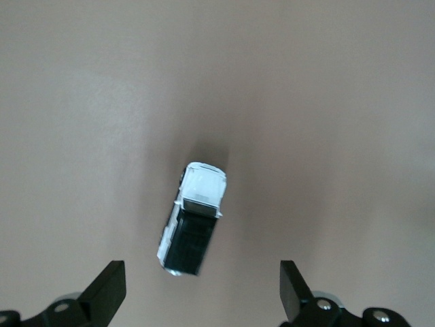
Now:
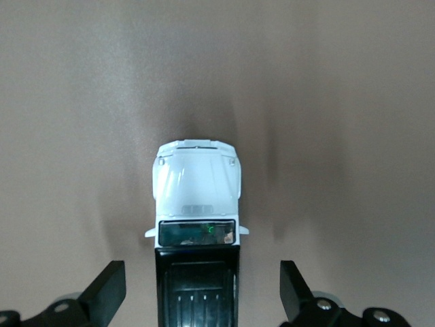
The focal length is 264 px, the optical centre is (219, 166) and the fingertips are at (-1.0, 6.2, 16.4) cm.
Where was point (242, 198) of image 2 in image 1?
[223, 199]
